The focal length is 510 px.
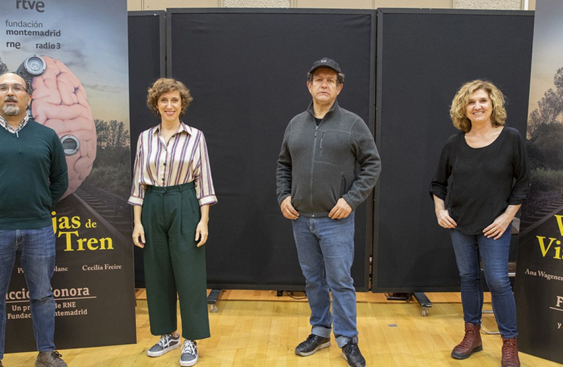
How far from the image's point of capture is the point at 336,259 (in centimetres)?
283

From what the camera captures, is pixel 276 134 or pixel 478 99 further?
pixel 276 134

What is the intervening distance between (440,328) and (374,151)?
1506 millimetres

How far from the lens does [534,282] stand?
3013 mm

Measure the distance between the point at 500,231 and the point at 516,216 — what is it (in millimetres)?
1426

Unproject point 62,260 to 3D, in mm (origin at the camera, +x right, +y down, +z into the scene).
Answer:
(-1298, 462, 3058)

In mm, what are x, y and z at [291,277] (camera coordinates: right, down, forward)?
(77, 744, 4049)

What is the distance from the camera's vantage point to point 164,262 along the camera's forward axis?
2899 millimetres

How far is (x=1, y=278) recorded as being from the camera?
8.77ft

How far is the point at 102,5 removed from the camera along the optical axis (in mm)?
3053

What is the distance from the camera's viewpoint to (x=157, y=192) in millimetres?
2828

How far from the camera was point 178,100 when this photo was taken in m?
2.82

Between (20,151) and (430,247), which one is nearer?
(20,151)

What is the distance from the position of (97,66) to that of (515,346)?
2895 millimetres

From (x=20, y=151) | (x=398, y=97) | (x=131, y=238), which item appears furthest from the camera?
(x=398, y=97)

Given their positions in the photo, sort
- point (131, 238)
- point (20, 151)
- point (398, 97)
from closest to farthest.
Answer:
1. point (20, 151)
2. point (131, 238)
3. point (398, 97)

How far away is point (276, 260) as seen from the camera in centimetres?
405

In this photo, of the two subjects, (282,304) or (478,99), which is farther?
(282,304)

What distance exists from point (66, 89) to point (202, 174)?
0.94m

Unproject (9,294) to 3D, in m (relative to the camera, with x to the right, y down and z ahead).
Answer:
(-1.60, 0.66, 3.03)

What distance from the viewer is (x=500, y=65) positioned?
3946 mm

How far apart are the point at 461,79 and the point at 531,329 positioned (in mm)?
1913

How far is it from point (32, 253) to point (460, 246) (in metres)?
2.33
